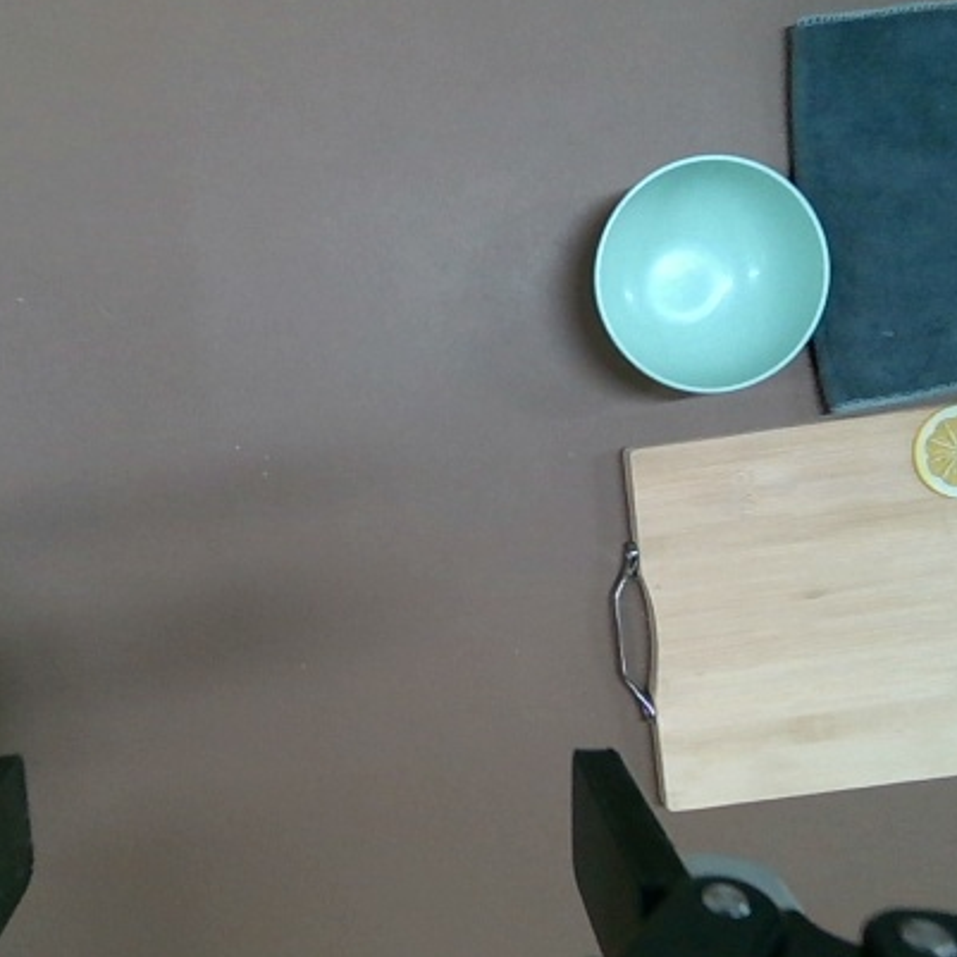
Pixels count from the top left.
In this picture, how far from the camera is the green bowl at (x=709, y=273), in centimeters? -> Estimated at 56.4 cm.
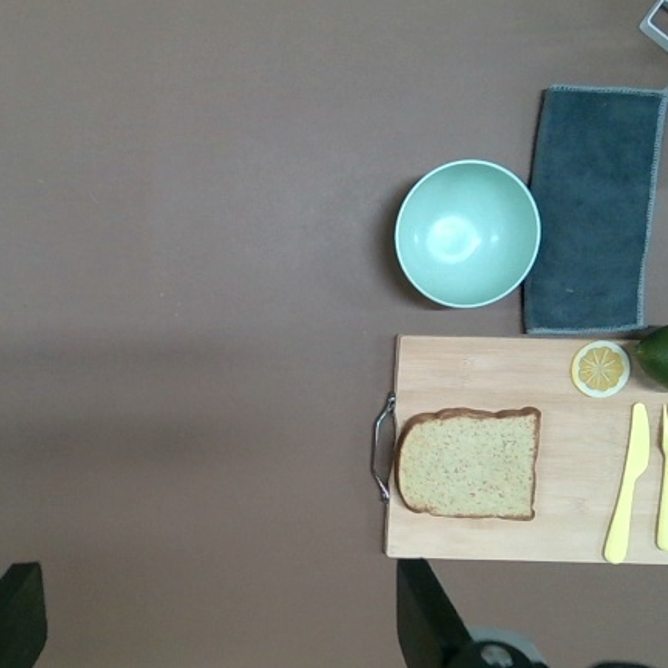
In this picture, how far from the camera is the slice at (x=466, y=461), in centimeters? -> Estimated at 61.9 cm.
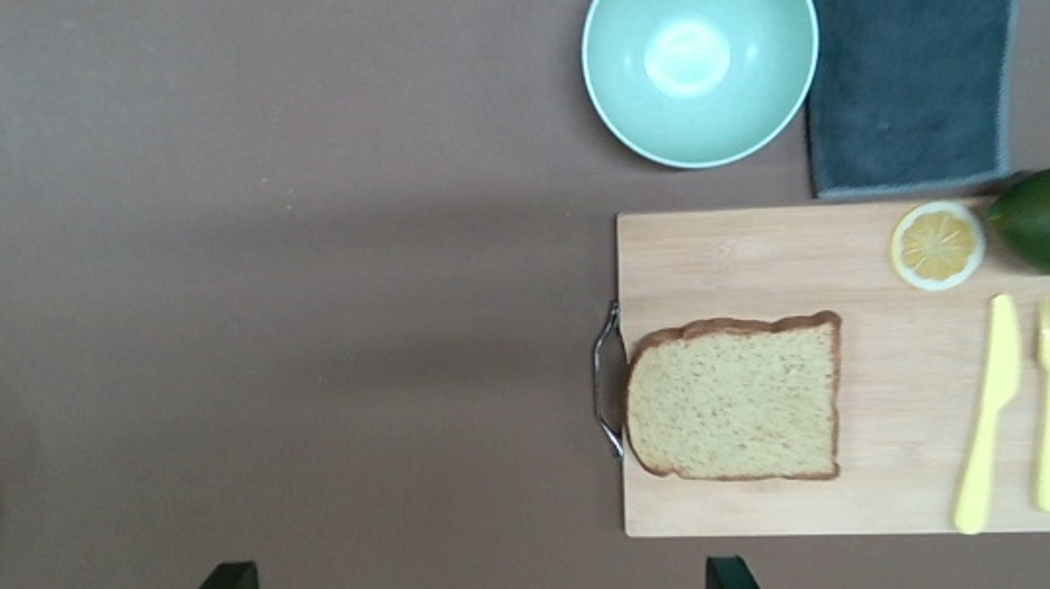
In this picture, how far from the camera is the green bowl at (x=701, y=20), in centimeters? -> Estimated at 46.6 cm.
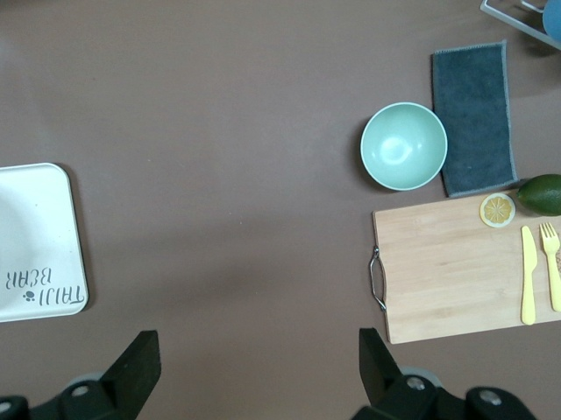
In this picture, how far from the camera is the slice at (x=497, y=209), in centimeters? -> Estimated at 56.6 cm.
